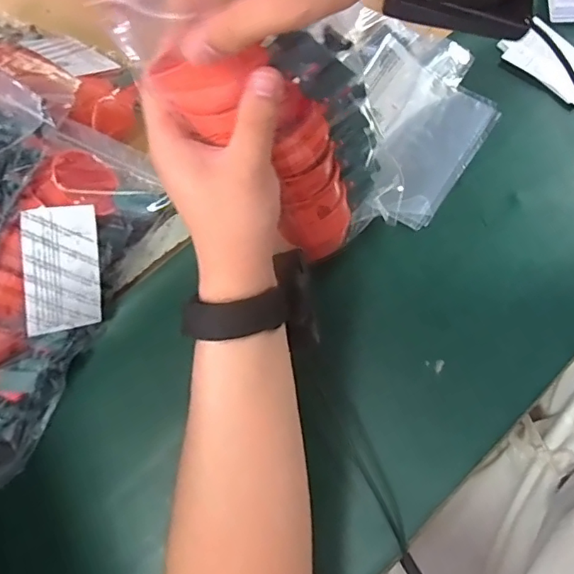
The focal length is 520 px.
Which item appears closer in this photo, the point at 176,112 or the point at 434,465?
the point at 176,112

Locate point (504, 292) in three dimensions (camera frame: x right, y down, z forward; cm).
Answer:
(18.6, 0.6, 42.5)

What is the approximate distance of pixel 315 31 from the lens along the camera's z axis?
0.312 metres

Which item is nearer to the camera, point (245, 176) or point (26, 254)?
point (245, 176)

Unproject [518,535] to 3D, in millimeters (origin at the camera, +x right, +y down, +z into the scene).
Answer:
(215, 223, 495)

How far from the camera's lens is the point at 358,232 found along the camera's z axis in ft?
1.488

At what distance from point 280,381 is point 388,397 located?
0.355ft

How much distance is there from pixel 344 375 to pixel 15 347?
0.856 feet

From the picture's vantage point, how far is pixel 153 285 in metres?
0.505

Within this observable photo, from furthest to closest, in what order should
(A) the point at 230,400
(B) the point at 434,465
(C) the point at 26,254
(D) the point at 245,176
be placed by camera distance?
(C) the point at 26,254, (B) the point at 434,465, (A) the point at 230,400, (D) the point at 245,176

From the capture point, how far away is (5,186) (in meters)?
0.448

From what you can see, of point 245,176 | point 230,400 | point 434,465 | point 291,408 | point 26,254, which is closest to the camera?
point 245,176

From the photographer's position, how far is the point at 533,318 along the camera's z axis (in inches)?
16.26

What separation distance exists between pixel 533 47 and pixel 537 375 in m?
0.324

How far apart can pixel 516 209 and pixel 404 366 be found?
17.2 cm

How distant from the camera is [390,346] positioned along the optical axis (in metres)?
0.435

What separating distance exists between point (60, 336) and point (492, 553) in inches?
16.56

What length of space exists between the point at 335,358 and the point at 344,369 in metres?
0.011

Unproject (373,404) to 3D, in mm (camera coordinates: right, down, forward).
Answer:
(72, 89, 428)

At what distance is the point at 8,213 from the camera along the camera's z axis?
1.478 feet

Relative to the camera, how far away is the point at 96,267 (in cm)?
47.8

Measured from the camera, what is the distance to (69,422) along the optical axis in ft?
1.600
